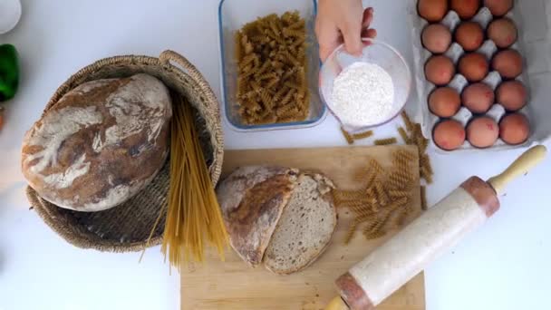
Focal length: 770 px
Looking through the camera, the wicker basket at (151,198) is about 109.2 cm away.
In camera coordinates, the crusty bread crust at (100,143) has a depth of 97.0 cm.
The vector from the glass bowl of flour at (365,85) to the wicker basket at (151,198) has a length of 33.8 cm.
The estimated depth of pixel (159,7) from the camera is 117.6 cm.
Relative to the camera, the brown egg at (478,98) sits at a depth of 105.2 cm.
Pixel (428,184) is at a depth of 113.0 cm.
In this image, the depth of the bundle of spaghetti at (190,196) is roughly 102.7 cm.
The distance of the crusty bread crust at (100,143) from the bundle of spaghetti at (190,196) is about 14.0 cm.
